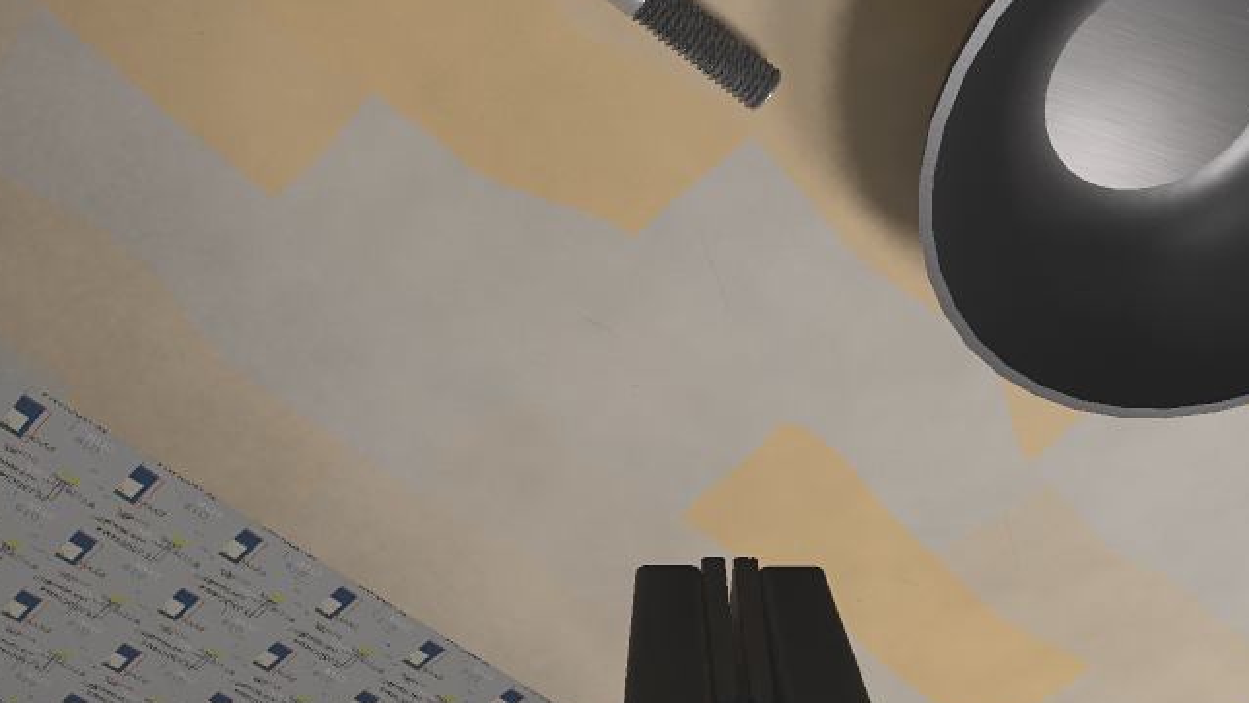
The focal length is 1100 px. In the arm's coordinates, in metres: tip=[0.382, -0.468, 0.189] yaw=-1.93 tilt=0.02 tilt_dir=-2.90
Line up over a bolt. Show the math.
Bolt: at (673, 20)
Going straight down, the gripper lands at: (657, 27)
Offset right in the picture ≈ 0.003 m
Offset up in the picture ≈ 0.002 m
Picture right, in the arm's axes = (cos(yaw), sin(yaw)) = (cos(-1.93), sin(-1.93)) = (-0.352, -0.936)
Picture up, in the arm's axes = (-sin(yaw), cos(yaw)) = (0.936, -0.352)
Move = offset right × picture right + offset up × picture up = 0.003 × (-0.352, -0.936) + 0.002 × (0.936, -0.352) = (0.001, -0.004) m
Target = tip + move = (0.382, -0.468) + (0.001, -0.004) = (0.383, -0.472) m
Length of the move = √(0.001² + (-0.004)²) = 0.004 m
Already lined up (within 0.02 m)? 0.004 < 0.02, so yes
